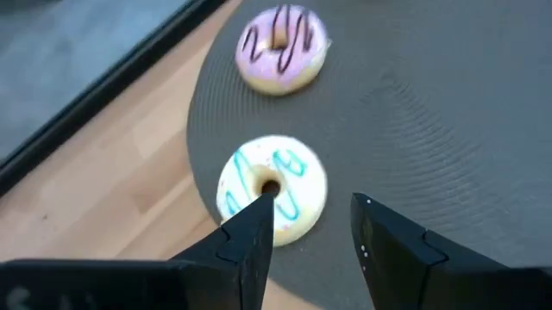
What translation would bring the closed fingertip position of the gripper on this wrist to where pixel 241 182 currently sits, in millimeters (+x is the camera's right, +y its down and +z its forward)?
(-38, 1, 102)

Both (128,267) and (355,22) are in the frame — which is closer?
(128,267)

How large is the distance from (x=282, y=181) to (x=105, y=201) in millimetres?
186

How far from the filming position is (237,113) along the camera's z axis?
27.5 centimetres

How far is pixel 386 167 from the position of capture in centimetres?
22.5

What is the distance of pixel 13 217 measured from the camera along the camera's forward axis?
289 millimetres

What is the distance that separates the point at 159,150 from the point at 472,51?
0.31m

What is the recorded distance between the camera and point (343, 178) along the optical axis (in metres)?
0.23

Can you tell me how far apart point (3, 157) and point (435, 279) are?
0.42 metres

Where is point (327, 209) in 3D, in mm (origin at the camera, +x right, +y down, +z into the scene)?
(39, 42, 222)

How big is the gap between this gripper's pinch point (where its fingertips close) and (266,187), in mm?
104

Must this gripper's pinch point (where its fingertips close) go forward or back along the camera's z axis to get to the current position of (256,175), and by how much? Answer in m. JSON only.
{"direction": "forward", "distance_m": 0.102}

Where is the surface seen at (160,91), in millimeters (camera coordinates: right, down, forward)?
(-131, -73, 310)

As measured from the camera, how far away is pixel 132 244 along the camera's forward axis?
0.817ft

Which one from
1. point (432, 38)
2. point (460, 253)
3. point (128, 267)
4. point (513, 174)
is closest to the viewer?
point (128, 267)

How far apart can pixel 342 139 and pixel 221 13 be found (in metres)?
0.22

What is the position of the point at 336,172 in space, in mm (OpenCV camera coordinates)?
(48, 13, 232)

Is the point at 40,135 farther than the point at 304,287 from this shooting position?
Yes

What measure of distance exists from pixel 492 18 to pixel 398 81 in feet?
0.35

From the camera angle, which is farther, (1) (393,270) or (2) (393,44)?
(2) (393,44)

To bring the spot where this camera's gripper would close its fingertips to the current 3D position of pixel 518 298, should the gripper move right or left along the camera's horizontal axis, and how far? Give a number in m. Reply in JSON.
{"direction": "right", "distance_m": 0.023}

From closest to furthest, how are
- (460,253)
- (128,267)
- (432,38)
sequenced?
1. (128,267)
2. (460,253)
3. (432,38)

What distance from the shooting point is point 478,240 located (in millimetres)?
193

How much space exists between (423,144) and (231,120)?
0.17 meters

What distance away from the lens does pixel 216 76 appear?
299 millimetres

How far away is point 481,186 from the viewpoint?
20.5cm

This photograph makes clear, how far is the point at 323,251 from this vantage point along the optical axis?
0.21 metres
